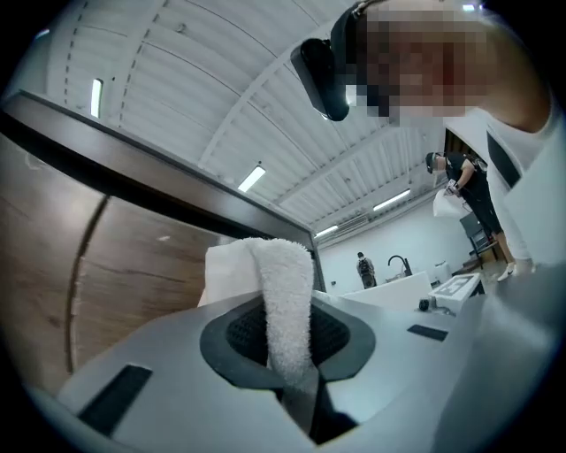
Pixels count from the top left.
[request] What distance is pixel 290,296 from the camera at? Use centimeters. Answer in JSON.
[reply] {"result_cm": 7.0}
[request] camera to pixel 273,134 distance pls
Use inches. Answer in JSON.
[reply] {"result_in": 78.7}
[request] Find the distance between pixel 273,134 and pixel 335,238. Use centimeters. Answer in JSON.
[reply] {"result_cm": 431.8}
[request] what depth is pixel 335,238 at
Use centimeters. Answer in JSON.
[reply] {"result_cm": 508.8}
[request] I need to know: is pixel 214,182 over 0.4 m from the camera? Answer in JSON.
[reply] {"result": false}
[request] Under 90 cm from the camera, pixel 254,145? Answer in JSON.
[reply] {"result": false}
